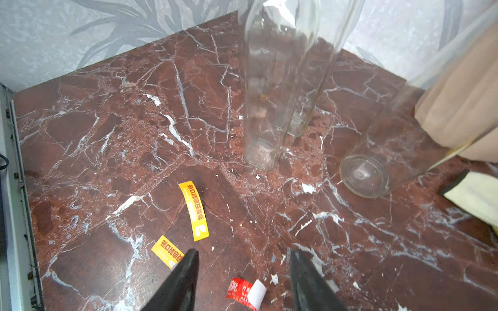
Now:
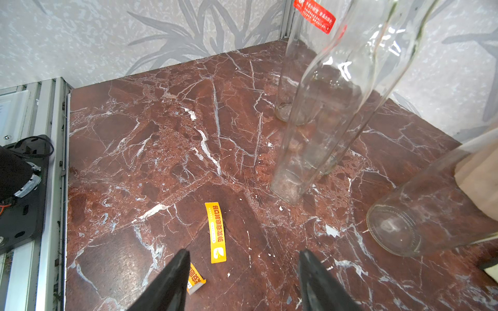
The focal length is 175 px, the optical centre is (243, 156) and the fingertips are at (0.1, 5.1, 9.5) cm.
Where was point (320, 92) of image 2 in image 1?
[264, 42]
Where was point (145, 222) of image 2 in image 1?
[120, 216]
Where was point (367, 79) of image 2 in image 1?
[308, 18]
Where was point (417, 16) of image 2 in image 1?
out of view
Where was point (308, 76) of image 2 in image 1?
[250, 27]
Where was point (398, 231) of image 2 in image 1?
[369, 176]
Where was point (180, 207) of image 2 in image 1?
[155, 195]
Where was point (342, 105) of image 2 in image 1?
[288, 52]
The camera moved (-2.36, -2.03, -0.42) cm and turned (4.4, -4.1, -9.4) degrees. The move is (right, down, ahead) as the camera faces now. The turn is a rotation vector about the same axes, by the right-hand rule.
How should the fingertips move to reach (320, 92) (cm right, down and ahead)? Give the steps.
In image 1: (264, 42)
Lens distortion: small, but non-square pixels can throw off triangulation
Depth ≈ 14.5 cm
Right of the camera ≈ 6.4 cm
Down from the camera ≈ -5.0 cm
From the fingertips = (right, down, depth) − fingertips = (6.4, -5.0, 14.5) − (0.1, 5.1, 9.5) = (6.3, -10.1, 5.0) cm
Between the fingers? no
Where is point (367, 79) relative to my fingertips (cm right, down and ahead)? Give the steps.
In image 1: (308, 18)
Lens distortion: small
Without the rotation = (308, 18) rotated by (-4.4, 4.1, 9.4) degrees = (339, 47)
Shift in y = 47 − 79 = -32 px
Pixels from centre = 47 − 156 = -109 px
Depth = (focal length × move down − pixels from centre × move ahead) / shift = (175 × (-2.03) − (-109) × (-0.42)) / (-32) = (-355.25 − 45.78) / (-32) = -401.03 / (-32) = 12.5 cm
Right of the camera ≈ 8.9 cm
Down from the camera ≈ -5.1 cm
From the fingertips = (right, down, depth) − fingertips = (8.9, -5.1, 12.5) − (0.1, 5.1, 9.5) = (8.8, -10.2, 3.0) cm
Between the fingers? no
